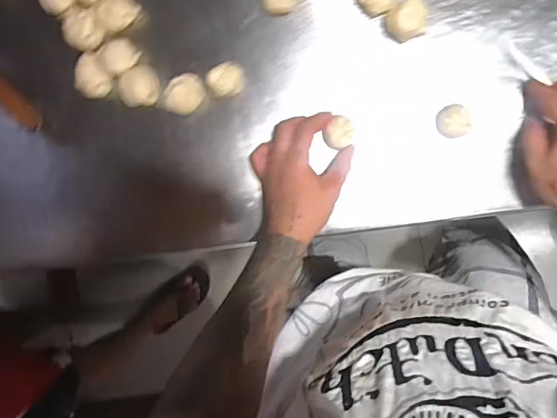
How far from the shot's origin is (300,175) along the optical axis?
1.552 feet

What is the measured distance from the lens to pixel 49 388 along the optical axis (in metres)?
0.823

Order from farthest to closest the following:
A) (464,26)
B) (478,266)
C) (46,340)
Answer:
1. (46,340)
2. (478,266)
3. (464,26)

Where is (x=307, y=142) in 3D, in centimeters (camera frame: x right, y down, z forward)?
(3.2, -7.3, 48.5)

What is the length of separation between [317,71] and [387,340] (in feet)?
1.073

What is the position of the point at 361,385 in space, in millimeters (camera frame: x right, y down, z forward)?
(62, 132, 327)

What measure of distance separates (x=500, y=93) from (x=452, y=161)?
9.3 cm

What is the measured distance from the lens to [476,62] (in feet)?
1.666

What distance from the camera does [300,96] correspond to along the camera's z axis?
0.539m

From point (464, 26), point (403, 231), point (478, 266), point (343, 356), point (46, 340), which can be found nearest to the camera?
point (343, 356)

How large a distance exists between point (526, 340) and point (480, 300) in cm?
5.2

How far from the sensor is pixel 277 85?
1.741 feet

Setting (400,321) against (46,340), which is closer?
(400,321)

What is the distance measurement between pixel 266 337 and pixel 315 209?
14.5 centimetres

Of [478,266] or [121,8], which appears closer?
[121,8]

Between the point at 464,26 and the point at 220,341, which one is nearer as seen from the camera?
the point at 220,341

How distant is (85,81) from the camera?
0.526 meters

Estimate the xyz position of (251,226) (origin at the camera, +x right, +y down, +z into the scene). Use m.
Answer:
(-0.033, 0.022, 0.546)

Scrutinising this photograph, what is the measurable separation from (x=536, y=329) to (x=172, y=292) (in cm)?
116.4

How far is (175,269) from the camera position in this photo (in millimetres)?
1677

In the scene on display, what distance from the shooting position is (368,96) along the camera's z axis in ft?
1.774

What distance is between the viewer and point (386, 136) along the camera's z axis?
55.3cm

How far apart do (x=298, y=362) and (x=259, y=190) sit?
20.9 centimetres
